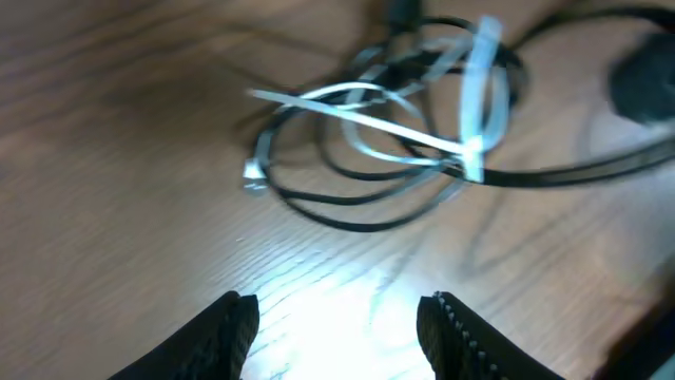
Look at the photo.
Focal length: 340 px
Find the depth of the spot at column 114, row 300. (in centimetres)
Its depth is about 20.8 centimetres.
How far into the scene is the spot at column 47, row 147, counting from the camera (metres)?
Somewhere near 0.196 metres.
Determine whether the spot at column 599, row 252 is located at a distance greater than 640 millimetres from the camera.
no
